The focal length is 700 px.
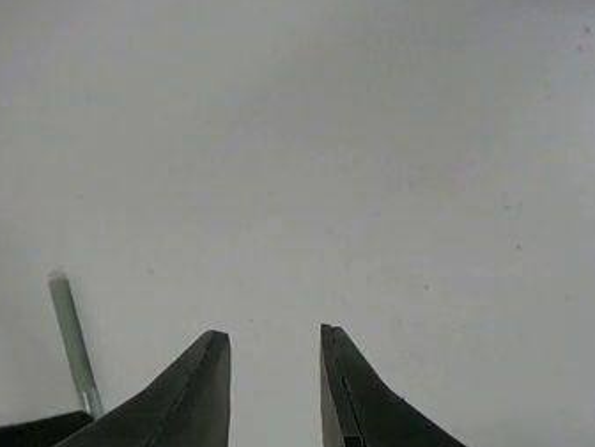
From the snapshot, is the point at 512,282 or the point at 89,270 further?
the point at 89,270

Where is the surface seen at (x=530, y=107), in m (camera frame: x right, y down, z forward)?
(0.096, -0.048, 0.291)

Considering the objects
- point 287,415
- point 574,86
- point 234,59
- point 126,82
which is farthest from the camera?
point 126,82

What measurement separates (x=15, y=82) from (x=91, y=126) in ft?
0.30

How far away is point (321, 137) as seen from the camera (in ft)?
1.15

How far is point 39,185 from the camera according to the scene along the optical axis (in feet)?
1.57

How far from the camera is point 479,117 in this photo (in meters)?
0.30

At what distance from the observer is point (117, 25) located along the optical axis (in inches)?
17.24

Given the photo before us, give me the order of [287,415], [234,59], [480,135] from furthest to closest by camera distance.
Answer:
[234,59] > [287,415] > [480,135]

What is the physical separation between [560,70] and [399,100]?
72 millimetres

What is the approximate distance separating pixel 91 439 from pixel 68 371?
39.3 cm

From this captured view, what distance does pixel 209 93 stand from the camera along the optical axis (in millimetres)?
392

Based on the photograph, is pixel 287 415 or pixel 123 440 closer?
pixel 123 440

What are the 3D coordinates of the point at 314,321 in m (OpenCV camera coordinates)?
(0.008, 0.049, 0.347)

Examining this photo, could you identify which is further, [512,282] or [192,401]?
[512,282]

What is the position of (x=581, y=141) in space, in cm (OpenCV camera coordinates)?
(11.3, -3.3, 27.9)

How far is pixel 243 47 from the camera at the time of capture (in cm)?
38.0

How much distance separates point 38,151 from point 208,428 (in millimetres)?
408

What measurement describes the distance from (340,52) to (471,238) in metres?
0.11

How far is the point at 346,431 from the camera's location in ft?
0.29

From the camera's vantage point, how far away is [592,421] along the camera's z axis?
0.27m

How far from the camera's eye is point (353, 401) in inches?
3.91

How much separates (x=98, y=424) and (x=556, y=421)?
234 mm
